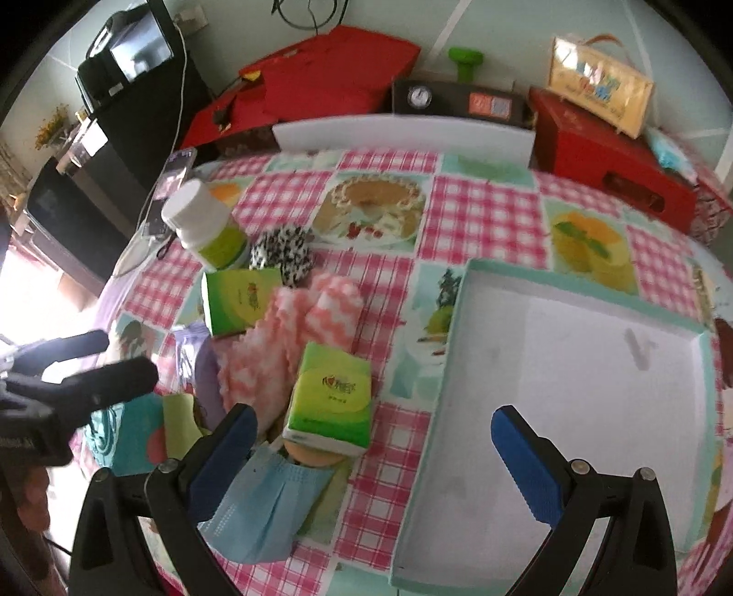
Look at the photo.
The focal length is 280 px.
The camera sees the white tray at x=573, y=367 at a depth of 7 in.
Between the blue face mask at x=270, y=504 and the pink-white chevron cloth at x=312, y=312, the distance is 5 in.
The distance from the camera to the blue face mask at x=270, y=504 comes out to 6 in.
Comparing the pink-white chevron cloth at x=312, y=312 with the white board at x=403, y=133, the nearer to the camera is the pink-white chevron cloth.
